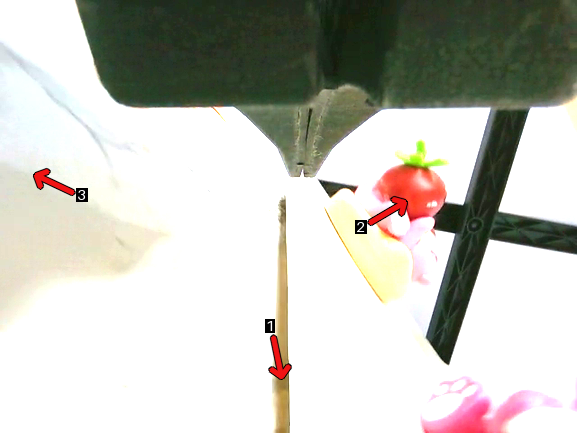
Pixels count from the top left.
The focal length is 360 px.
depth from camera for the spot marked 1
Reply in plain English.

The spot marked 1 sits about 9.5 cm away.

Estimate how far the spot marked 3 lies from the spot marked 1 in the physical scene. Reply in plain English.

Approximately 7.4 cm.

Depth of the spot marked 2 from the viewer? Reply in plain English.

About 15.5 cm from the camera.

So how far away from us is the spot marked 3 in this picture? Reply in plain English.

Maybe 6.1 cm.

